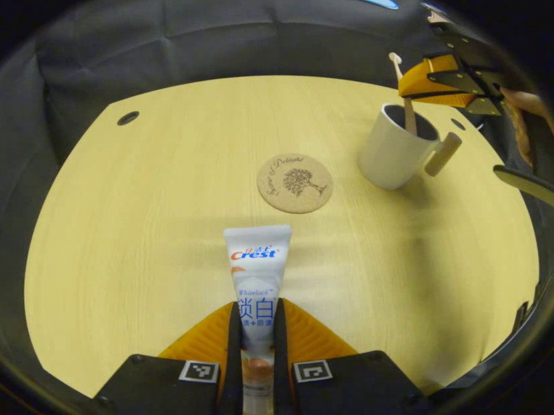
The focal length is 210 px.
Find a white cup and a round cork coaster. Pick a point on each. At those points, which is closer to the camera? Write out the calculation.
White cup: at (395, 152), depth ~ 19.9 cm
Round cork coaster: at (294, 179), depth ~ 25.8 cm
Compare the depths: 19.9 < 25.8
Closer: white cup
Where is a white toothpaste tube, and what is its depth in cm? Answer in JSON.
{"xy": [259, 244], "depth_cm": 14.8}
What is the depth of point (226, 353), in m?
0.081
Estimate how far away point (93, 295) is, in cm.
18.7
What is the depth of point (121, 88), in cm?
54.5
